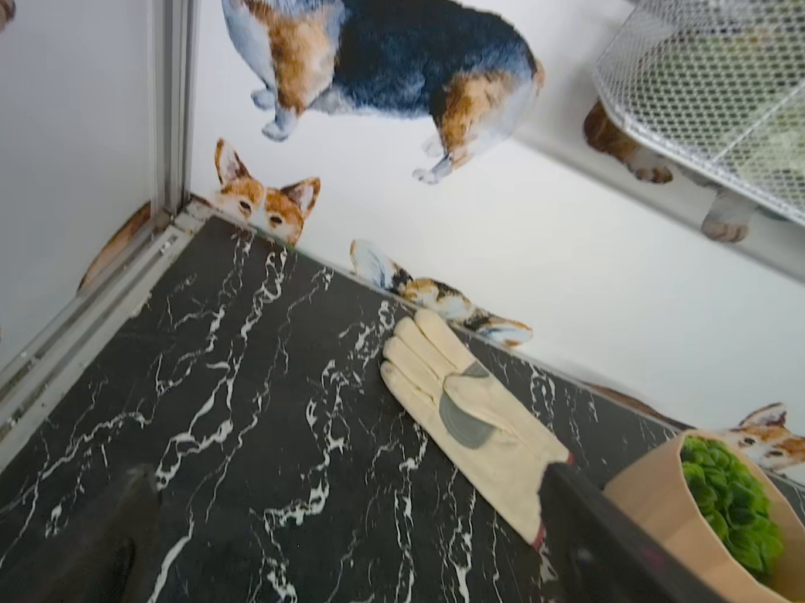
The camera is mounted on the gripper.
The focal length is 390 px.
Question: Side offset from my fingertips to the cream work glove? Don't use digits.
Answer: Right by seventeen centimetres

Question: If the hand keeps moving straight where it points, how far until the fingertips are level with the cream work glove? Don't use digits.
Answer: Twenty-five centimetres

